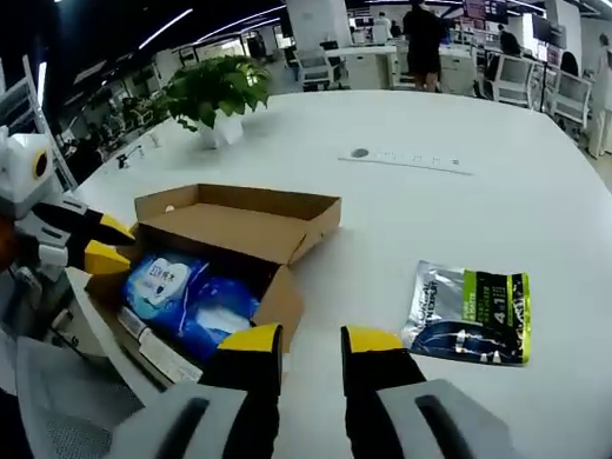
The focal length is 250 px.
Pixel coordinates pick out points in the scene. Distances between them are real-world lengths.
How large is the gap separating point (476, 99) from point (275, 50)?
18.652 feet

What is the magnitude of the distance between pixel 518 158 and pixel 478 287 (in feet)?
1.303

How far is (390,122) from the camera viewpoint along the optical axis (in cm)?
62.0

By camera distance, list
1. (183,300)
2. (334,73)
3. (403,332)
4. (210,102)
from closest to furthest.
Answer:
1. (403,332)
2. (183,300)
3. (210,102)
4. (334,73)

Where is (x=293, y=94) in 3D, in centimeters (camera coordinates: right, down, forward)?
(-6.1, -64.7, 106.7)

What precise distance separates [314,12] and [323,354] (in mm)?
5908

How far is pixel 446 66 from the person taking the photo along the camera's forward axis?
2.022 metres

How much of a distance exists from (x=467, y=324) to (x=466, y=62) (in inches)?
120.71

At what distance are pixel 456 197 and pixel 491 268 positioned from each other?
15.2 cm

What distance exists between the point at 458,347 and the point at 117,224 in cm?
38.5

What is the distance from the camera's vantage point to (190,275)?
0.925 feet

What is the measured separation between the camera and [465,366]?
18.7cm

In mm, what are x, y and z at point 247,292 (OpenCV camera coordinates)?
(-63, 69, 258)

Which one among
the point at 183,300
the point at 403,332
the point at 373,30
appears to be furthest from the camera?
the point at 373,30

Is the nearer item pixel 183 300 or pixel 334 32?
pixel 183 300

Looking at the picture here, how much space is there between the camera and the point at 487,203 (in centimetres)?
33.4

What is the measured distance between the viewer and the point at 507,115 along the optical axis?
0.568 m

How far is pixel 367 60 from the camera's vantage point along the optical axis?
245.3cm

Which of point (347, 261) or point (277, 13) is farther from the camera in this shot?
point (277, 13)

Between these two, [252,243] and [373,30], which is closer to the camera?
[252,243]

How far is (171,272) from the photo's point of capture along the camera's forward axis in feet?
1.011

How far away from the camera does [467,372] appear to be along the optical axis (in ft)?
0.595

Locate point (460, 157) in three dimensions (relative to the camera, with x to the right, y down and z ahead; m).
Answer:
(0.334, -0.152, 0.443)
